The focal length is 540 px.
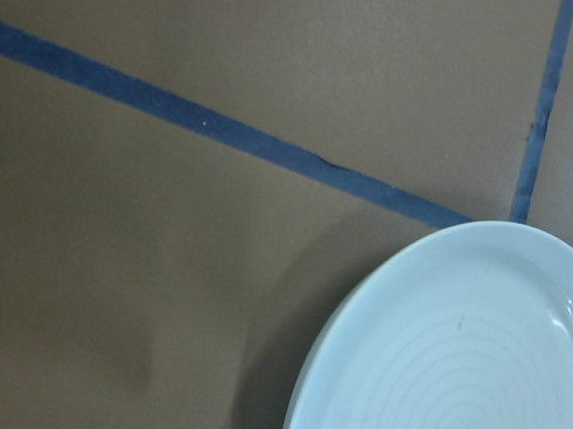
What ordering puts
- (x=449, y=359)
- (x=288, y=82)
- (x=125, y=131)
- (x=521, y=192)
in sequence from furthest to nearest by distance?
(x=521, y=192)
(x=449, y=359)
(x=288, y=82)
(x=125, y=131)

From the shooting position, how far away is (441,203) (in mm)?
230

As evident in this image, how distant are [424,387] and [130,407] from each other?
116 millimetres

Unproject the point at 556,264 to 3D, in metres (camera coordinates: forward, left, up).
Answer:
(0.236, -0.116, -0.021)

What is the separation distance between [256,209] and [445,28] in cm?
11.4

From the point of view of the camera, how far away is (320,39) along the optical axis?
207 millimetres

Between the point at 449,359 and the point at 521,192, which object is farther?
the point at 521,192

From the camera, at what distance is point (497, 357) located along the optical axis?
23.6 cm

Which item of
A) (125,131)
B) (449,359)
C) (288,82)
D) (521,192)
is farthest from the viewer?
(521,192)

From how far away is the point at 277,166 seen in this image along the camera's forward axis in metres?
0.201

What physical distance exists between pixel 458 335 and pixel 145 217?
5.37 inches

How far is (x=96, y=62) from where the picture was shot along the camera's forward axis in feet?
0.575

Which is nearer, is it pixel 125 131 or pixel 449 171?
pixel 125 131

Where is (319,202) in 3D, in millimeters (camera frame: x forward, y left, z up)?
(208, -12, 5)

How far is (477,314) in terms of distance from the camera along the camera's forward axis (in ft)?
0.756

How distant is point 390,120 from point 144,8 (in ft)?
0.337

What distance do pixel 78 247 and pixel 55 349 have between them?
1.29 inches

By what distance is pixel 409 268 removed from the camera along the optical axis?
0.682ft

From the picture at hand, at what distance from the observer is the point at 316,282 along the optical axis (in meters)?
0.207

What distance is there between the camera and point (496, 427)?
0.236 m

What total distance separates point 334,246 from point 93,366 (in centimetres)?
9.5

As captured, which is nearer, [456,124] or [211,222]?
[211,222]

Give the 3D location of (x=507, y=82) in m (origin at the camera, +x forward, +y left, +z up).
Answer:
(0.243, -0.099, 0.059)
